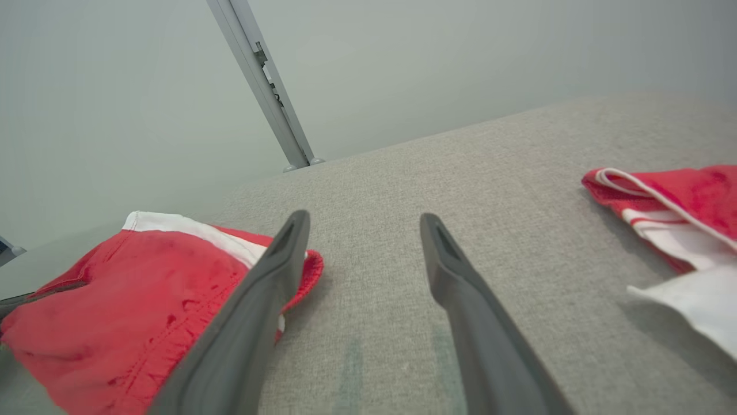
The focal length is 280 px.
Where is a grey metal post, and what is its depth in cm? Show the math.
Position in the image: (259, 80)
Opposite edges: (250, 87), (278, 73)
Apparent size = √((278 - 250)² + (87 - 73)²) = 31 px
True size ≈ 6.4 cm
Depth = focal length · true size / apparent size = 280 · 6.4 / 31 = 57.8 cm
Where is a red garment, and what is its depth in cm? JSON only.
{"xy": [679, 207], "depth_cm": 13.0}
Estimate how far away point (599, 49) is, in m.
0.503
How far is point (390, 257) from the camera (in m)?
0.193
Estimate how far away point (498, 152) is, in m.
0.265
